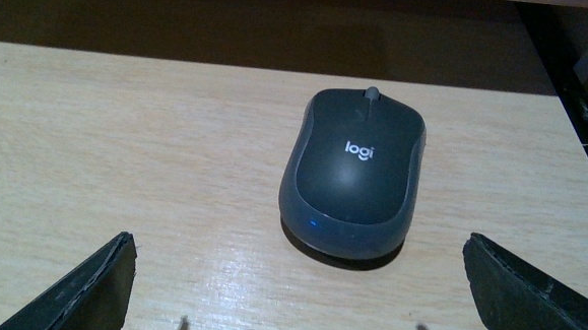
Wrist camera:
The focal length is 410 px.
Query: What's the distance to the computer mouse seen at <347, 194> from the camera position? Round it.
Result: 16 centimetres.
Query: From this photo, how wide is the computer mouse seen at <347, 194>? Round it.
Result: 5 centimetres.
